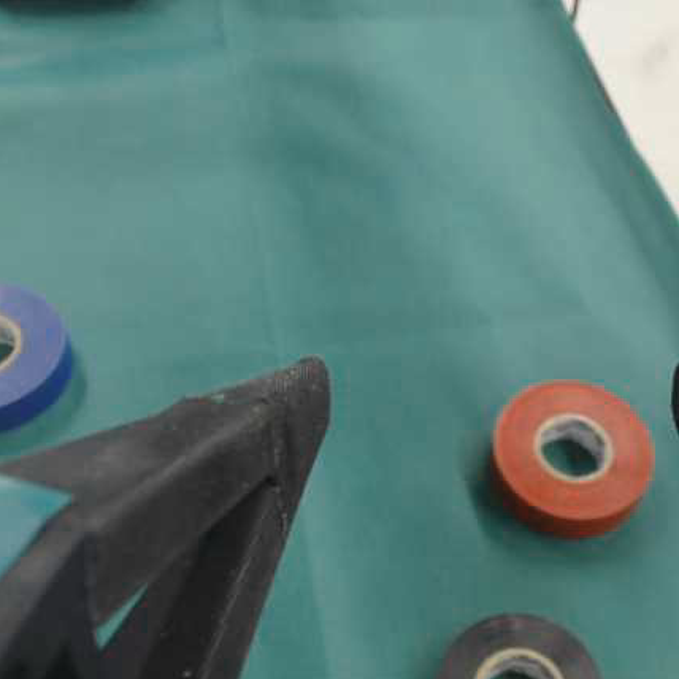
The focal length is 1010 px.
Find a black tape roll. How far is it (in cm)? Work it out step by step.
Position in the image: (525, 646)
Edge pixels: (448, 652), (587, 652)
Size in the image = 587 - 448 = 139 px
Physical size ≈ 5.6 cm
Distance from the camera = focal length · physical size / size in the image = 1010 · 5.6 / 139 = 40.7 cm
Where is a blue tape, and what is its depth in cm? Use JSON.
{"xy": [32, 378], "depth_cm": 45.4}
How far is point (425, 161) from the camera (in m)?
0.605
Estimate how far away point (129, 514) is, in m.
0.099
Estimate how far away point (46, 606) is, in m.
0.090
